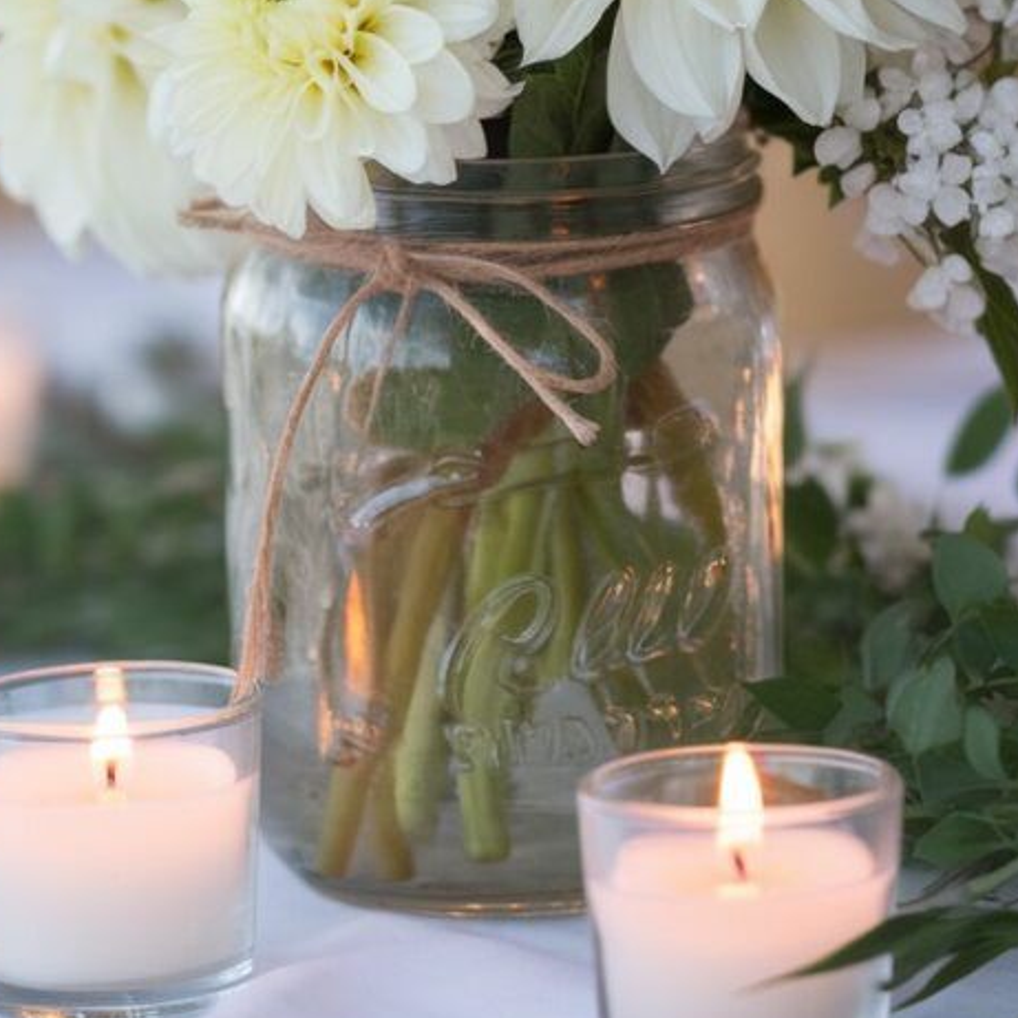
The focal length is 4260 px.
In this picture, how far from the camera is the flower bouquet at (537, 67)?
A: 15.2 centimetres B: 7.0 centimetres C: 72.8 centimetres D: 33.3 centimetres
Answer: C: 72.8 centimetres
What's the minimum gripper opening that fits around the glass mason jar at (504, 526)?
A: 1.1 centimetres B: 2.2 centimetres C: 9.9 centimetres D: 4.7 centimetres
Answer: C: 9.9 centimetres
